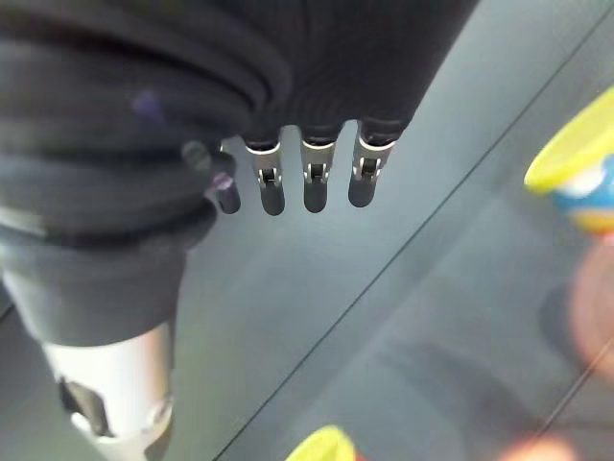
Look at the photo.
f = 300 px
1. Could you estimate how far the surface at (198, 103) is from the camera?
6 centimetres.
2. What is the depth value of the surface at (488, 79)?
35 centimetres.
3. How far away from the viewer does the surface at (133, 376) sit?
8 centimetres.
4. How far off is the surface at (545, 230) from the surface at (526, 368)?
15 centimetres.
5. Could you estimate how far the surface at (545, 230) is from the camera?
33 centimetres.
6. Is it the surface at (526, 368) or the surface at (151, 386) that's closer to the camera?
The surface at (151, 386).
